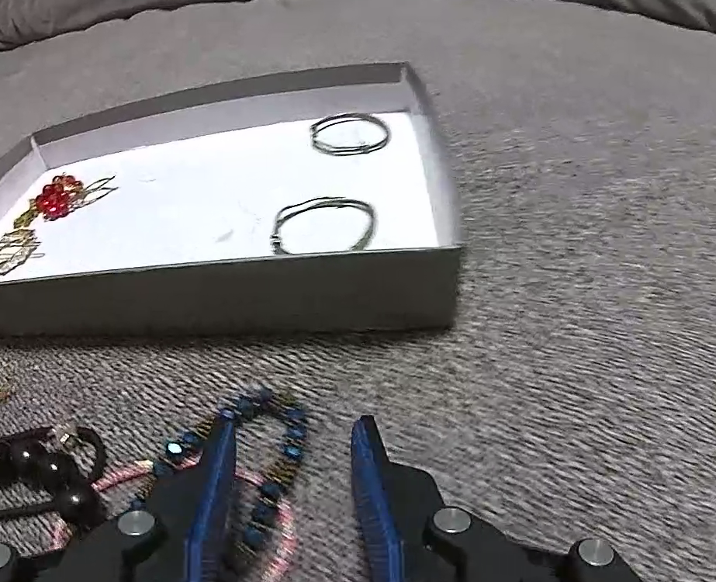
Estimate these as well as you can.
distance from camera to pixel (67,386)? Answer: ~6.1 inches
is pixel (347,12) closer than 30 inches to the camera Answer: yes
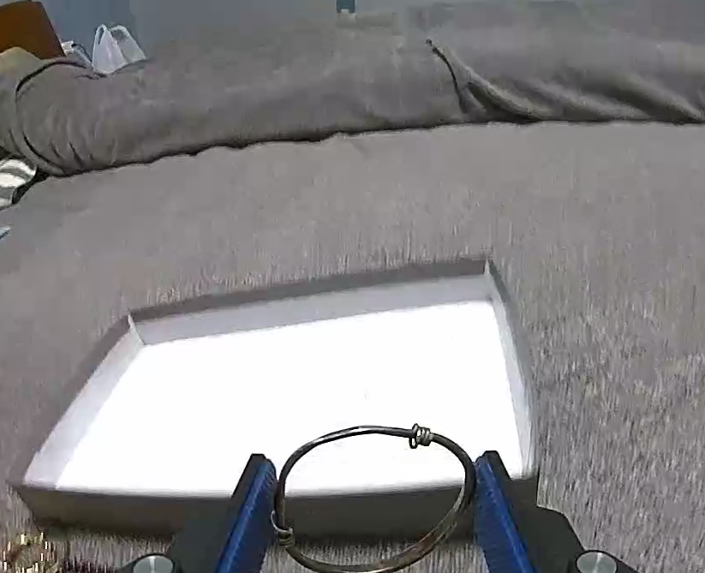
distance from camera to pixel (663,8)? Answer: ~71.2 inches
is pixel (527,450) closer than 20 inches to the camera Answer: yes
